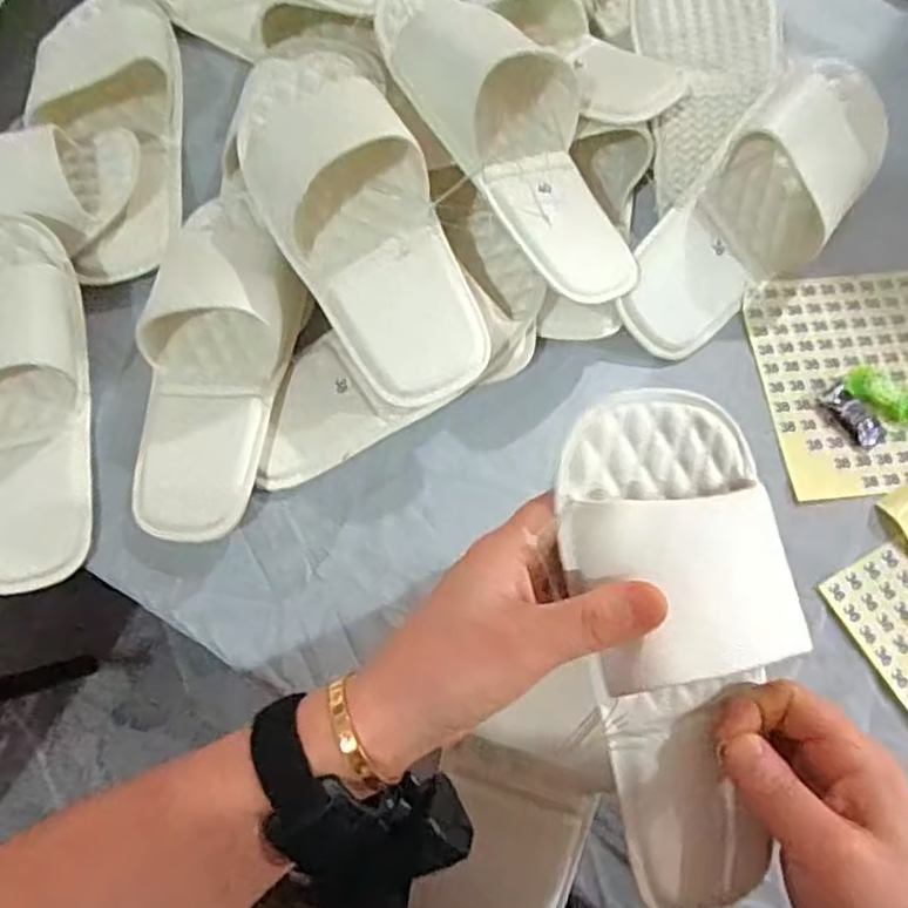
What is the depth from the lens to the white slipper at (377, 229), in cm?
42.4
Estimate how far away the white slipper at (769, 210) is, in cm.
47.7
